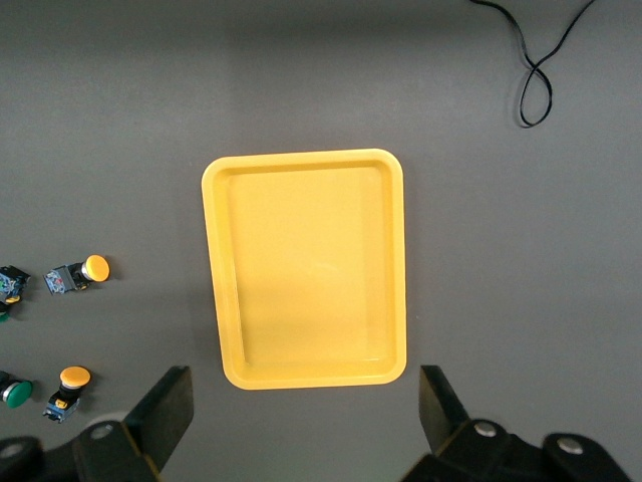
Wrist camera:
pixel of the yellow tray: (x=216, y=252)
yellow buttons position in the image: (x=68, y=383)
